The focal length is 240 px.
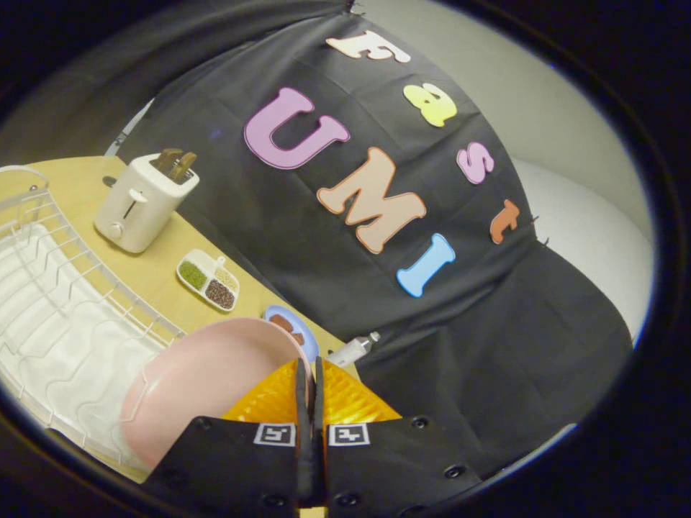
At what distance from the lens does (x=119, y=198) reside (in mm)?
245

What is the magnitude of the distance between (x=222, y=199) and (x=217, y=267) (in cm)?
31.0

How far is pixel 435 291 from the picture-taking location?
3.420ft

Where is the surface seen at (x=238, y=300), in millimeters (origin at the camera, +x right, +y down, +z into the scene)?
(-258, 115, 523)

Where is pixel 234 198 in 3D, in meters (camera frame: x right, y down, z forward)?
(-0.362, -0.238, 0.698)

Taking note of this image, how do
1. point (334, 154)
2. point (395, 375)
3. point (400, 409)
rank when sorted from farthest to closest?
1. point (395, 375)
2. point (400, 409)
3. point (334, 154)

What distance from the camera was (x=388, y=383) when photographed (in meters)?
1.00

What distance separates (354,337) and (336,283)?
29.3cm

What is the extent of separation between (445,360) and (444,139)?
1.16 metres

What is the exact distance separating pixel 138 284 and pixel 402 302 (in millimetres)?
944

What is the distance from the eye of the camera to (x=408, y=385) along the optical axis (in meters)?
0.95

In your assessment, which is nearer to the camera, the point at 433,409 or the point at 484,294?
the point at 433,409

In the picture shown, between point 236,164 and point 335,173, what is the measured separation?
0.34m

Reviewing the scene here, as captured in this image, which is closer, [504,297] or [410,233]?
[410,233]

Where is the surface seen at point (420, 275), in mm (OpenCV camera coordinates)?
(334, 78, 1004)

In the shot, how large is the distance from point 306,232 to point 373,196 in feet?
0.95

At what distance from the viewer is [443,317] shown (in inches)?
42.91

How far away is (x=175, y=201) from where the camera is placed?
316 mm

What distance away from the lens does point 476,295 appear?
3.708ft

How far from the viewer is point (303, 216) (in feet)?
2.58

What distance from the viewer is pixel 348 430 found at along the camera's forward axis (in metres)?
0.06

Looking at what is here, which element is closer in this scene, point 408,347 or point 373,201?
point 373,201

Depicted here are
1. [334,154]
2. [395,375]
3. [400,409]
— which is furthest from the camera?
[395,375]
